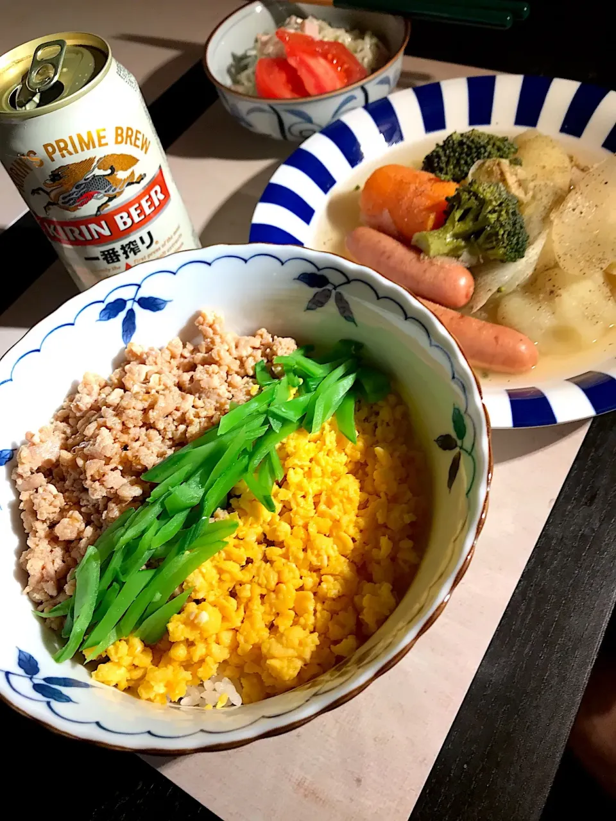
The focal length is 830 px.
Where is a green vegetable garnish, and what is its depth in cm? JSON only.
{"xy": [200, 495], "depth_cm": 29.4}
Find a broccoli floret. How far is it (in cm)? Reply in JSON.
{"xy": [479, 225], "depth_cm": 38.9}
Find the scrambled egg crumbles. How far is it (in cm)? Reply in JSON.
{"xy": [298, 566], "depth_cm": 28.7}
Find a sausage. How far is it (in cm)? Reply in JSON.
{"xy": [412, 267], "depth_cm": 39.3}
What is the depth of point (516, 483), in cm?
34.2
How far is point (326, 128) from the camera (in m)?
0.441
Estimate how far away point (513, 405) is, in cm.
33.5
